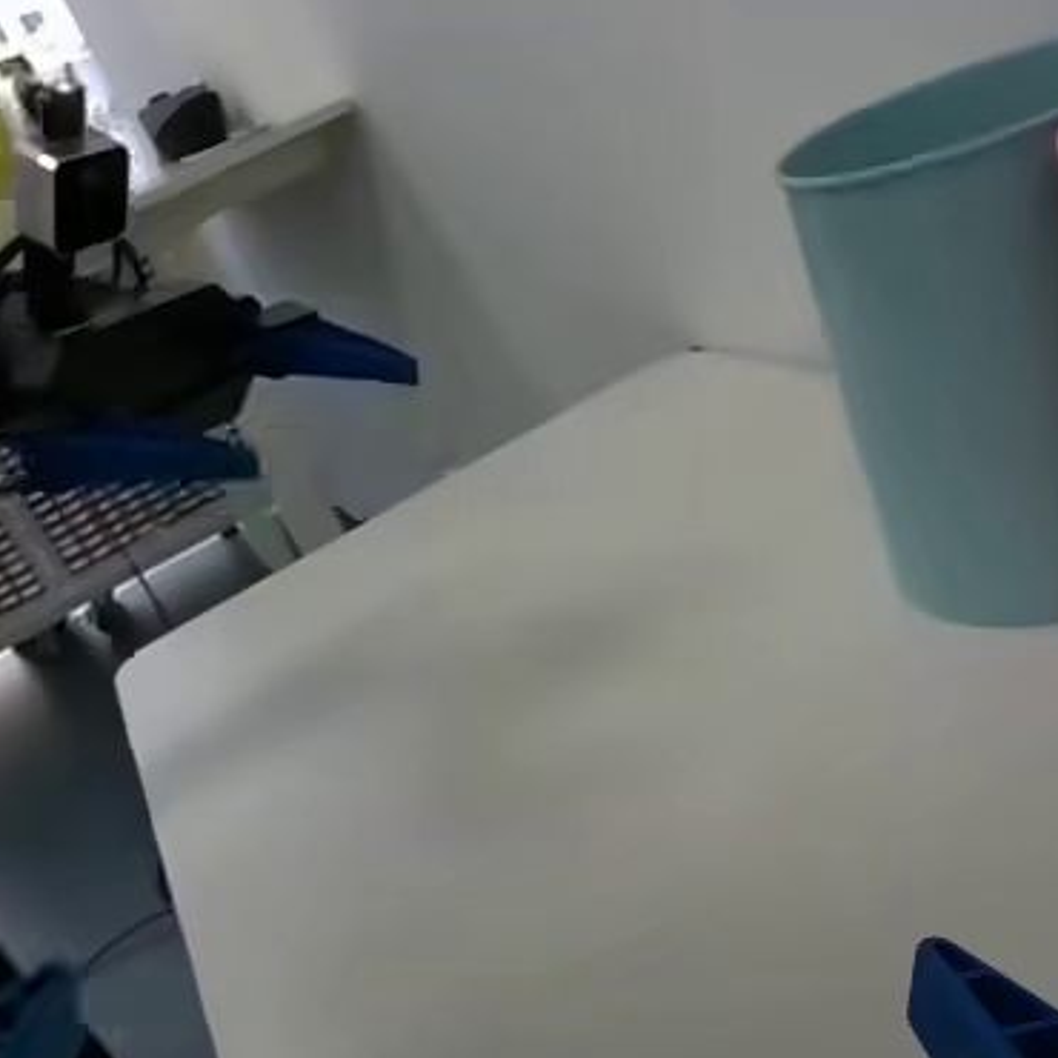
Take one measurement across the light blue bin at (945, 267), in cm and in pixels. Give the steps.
Actual span ≈ 26.6 cm
Edges: (942, 616), (977, 65)
Span in pixels = sqrt((977 - 942)^2 + (616 - 65)^2) = 552 px
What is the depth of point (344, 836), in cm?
59.2
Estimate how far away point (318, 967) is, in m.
0.511
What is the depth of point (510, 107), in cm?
109.7
